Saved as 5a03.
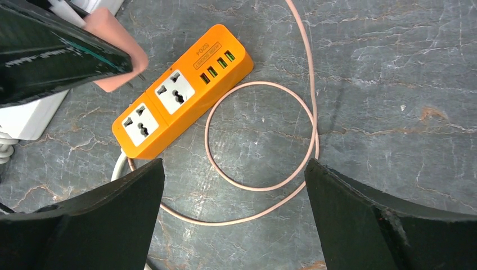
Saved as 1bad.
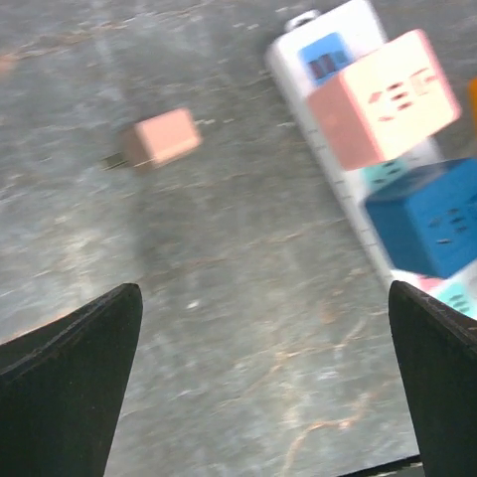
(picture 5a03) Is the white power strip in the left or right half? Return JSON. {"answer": "left"}
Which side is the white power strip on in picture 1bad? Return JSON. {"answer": "right"}
